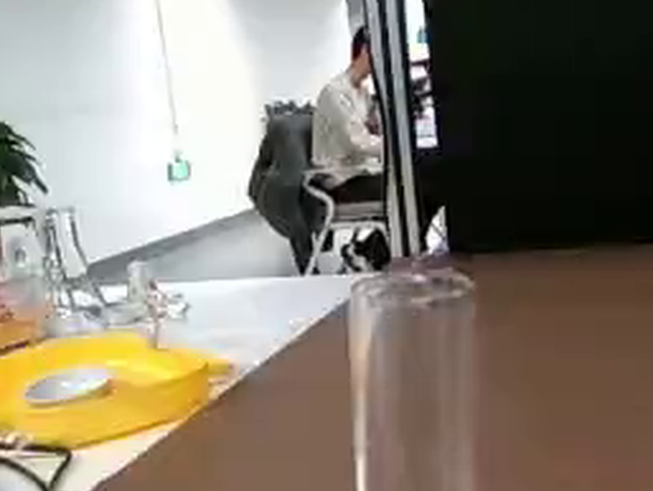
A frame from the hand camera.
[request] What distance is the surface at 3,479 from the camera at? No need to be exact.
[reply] 66 centimetres
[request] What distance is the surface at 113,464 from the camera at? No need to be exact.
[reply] 66 centimetres
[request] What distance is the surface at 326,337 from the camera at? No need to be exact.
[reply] 92 centimetres
